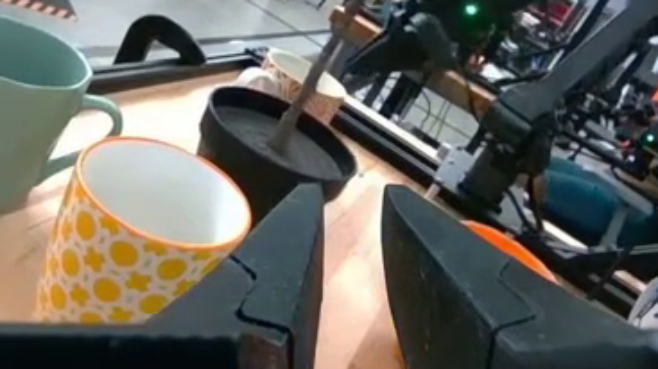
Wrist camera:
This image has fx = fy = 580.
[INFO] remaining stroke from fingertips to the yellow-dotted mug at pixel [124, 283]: 10.7 cm.
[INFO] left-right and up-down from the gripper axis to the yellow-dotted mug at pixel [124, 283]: 8.7 cm to the left, then 9.6 cm down.
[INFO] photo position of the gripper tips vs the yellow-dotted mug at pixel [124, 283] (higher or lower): Higher.
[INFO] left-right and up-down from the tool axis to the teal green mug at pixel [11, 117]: 17.3 cm to the left, then 5.7 cm down.
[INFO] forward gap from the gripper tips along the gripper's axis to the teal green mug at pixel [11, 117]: 20.1 cm.
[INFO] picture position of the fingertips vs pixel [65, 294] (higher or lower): Higher.
